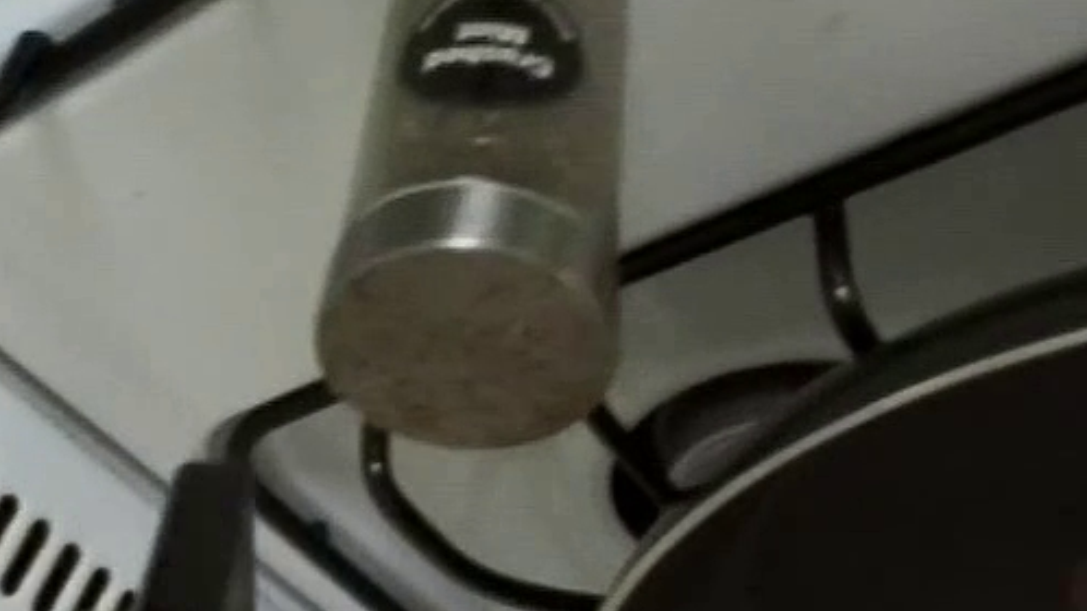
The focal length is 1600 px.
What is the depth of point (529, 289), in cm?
22.3
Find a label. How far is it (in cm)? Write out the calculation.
Location: (492, 53)
Edges: (407, 41), (579, 41)
Apparent size = 579 − 407 = 172 px
Physical size ≈ 2.7 cm
Distance from the camera = focal length × physical size / apparent size = 1600 × 2.7 / 172 = 25.1 cm
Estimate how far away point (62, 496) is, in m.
0.397
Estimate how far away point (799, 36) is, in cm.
29.3
